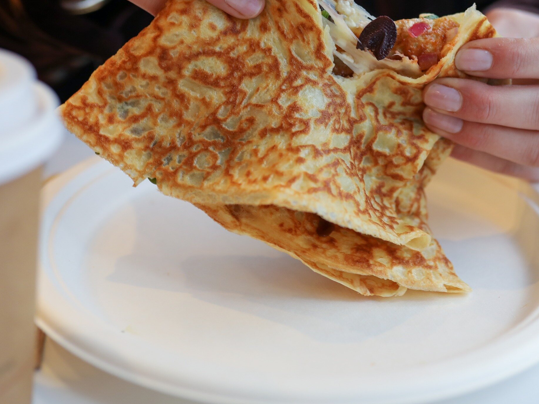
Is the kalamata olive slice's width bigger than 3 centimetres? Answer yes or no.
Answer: No
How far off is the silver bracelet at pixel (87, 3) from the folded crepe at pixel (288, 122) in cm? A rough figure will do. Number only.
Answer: 21
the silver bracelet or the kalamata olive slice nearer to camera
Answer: kalamata olive slice
